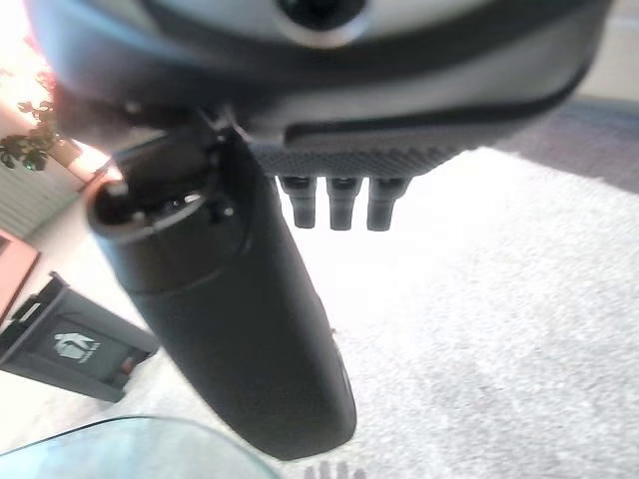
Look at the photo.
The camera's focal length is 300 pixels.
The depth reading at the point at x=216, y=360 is 7.2 centimetres.
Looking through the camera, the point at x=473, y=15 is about 4.3 centimetres away.
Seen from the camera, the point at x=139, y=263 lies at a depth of 5.9 centimetres.
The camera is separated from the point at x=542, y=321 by 46.2 centimetres.
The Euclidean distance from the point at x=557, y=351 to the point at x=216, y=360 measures 52.5 centimetres.
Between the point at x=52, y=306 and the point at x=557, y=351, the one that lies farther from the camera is the point at x=52, y=306.
